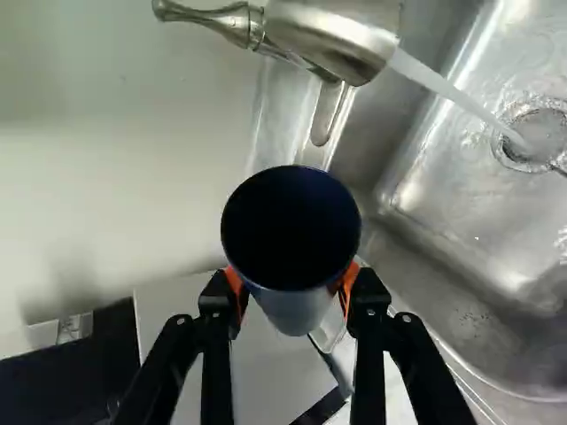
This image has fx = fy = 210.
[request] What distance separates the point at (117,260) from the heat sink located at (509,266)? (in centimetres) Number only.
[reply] can't see any heat sink
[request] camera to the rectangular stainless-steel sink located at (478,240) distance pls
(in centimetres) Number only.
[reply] 39.3
